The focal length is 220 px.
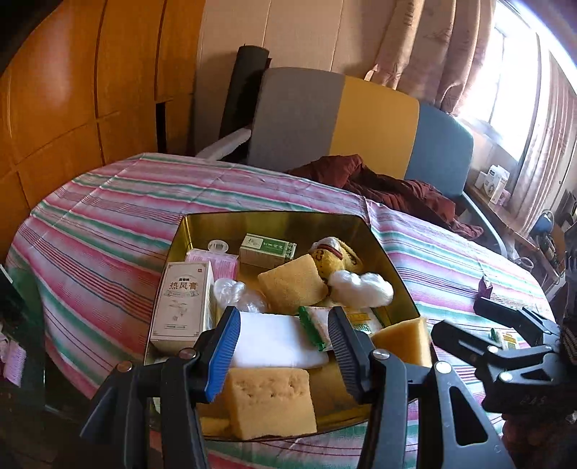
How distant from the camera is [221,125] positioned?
1.019m

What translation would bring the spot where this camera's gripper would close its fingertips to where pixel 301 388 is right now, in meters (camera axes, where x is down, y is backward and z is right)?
(0.076, -0.027, 0.015)

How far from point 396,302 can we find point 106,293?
388mm

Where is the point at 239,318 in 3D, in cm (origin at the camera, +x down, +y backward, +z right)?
(3.7, -11.9, -2.4)

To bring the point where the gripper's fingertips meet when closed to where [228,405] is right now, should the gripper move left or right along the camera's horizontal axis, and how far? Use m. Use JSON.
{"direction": "left", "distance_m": 0.039}

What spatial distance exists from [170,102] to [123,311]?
1157 mm

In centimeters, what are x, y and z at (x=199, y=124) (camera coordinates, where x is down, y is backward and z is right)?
(-82.6, -119.2, -54.5)

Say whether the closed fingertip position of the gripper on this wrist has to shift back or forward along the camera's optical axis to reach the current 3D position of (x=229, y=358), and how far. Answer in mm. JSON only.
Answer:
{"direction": "back", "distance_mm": 36}

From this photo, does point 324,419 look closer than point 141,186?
Yes

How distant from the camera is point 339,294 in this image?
250 mm

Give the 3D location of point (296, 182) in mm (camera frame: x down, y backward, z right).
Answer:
(-166, -512, 31)

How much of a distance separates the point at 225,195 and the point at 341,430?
1.438 ft

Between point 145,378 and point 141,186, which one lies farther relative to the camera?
point 141,186

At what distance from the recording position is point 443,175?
837 mm

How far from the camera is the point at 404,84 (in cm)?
78.7

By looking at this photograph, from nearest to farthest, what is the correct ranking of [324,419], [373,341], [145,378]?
[145,378], [324,419], [373,341]

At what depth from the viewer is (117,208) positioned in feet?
1.216

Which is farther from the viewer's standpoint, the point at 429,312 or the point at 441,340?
the point at 429,312

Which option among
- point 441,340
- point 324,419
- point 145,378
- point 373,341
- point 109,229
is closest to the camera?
point 145,378

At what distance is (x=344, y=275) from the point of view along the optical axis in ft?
0.828

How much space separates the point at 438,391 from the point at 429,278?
352mm

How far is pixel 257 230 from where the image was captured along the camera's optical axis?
33.4 centimetres

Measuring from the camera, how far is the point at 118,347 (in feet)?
0.606

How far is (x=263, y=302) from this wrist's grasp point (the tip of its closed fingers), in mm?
104

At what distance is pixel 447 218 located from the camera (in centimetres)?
56.9

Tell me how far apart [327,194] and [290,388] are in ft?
1.396

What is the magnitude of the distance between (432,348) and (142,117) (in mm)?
1225
